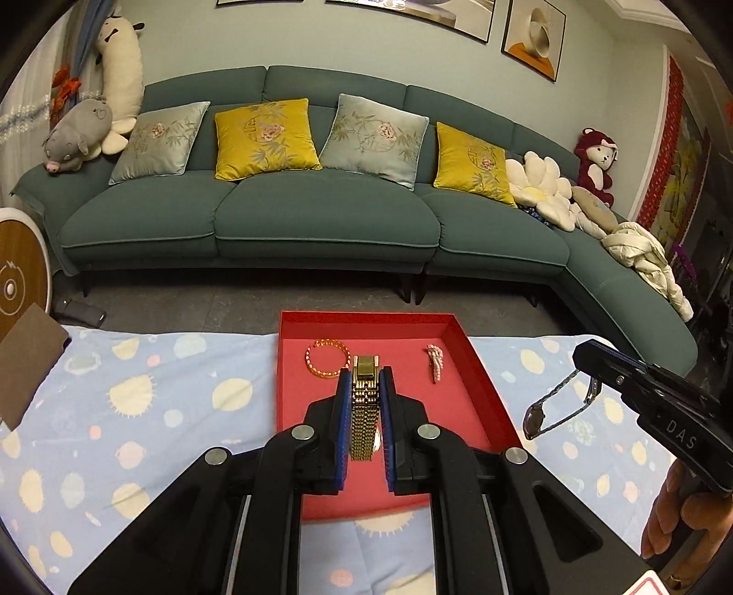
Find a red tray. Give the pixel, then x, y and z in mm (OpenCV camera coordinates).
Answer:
(477, 380), at (136, 90, 326)

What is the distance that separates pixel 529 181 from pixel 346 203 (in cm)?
109.7

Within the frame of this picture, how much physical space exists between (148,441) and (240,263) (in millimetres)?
688

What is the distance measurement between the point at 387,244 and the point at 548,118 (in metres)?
1.67

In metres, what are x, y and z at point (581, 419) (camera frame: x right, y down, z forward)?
(0.331, 0.174, 0.323)

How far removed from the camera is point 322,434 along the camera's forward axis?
8.4 cm

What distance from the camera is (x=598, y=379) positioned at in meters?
0.12

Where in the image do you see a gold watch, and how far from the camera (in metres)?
(365, 413), 0.117 metres

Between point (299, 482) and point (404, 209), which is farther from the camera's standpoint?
point (404, 209)

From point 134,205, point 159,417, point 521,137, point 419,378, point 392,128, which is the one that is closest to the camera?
point 159,417

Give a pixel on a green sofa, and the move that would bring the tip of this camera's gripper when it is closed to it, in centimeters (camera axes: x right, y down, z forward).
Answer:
(320, 219), offset (-13.7, -28.8, 64.4)

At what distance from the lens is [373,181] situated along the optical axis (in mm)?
1008

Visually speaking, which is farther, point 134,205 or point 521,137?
point 521,137

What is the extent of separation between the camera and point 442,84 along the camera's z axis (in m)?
1.17

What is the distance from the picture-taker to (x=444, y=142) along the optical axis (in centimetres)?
113.4

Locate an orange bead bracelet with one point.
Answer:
(326, 359)

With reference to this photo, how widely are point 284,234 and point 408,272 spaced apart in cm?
45.1

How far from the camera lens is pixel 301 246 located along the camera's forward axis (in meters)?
0.78

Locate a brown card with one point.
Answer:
[26, 361]

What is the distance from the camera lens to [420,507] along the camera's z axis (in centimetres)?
22.2

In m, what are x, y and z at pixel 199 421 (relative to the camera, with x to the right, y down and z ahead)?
(-0.179, 0.121, 0.246)

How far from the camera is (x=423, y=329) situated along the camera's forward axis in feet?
1.30
